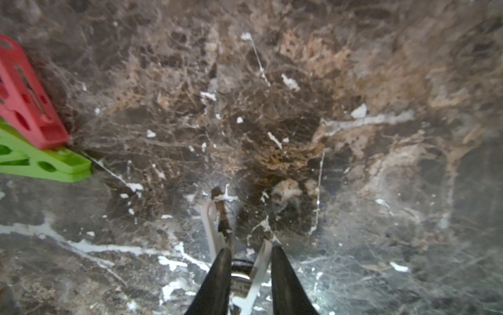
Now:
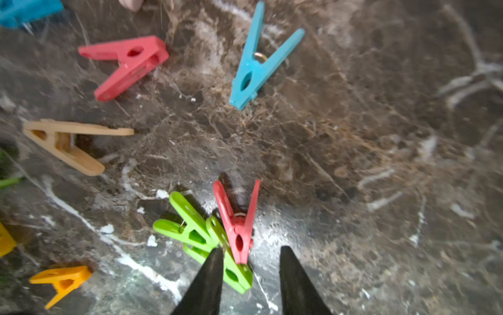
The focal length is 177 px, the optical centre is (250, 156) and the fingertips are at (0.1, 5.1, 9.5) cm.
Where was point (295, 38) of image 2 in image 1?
out of view
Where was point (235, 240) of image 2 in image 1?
[17, 119]
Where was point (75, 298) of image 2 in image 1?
out of view
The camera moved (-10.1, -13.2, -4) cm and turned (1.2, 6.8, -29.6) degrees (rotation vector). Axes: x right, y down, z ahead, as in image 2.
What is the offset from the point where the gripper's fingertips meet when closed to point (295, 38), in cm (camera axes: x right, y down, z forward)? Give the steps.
Same point in image 1: out of view, so can't triangulate
Estimated depth ≈ 9.8 cm
Right of the camera ≈ 2.5 cm
Down from the camera ≈ -6.1 cm
Offset = (right, down, depth) − fingertips = (2.5, -6.1, 9.8) − (0.1, 5.1, 9.5) = (2.4, -11.2, 0.3) cm
Between the fingers? no
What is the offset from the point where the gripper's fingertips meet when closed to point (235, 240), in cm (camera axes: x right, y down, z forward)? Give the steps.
Same point in image 1: (17, 119)
Lens distortion: small
Without the rotation = (17, 119) rotated by (-1.2, -6.8, 29.6) degrees = (13, -17)
Disparity in y = -17 − 240 = -257 px
Pixels from centre = -17 − 156 = -173 px
Depth = (focal length × move down − pixels from centre × move ahead) ÷ disparity = (177 × (-13.2) − (-173) × (-4)) ÷ (-257) = (-2336.4 − 692) ÷ (-257) = -3028.4 ÷ (-257) = 11.8 cm
Right of the camera ≈ -1.0 cm
Down from the camera ≈ 5.2 cm
Offset = (right, down, depth) − fingertips = (-1.0, 5.2, 11.8) − (0.1, 5.1, 9.5) = (-1.1, 0.1, 2.3) cm
Between the fingers? no
